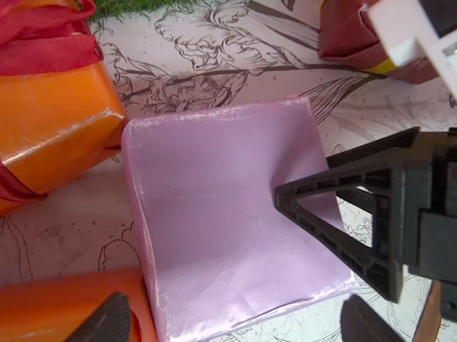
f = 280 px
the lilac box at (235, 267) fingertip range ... 0.074 m
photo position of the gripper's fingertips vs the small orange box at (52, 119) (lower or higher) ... lower
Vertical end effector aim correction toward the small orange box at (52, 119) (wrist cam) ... up
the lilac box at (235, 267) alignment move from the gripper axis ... 0.001 m left and 0.045 m down
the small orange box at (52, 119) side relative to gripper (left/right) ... left
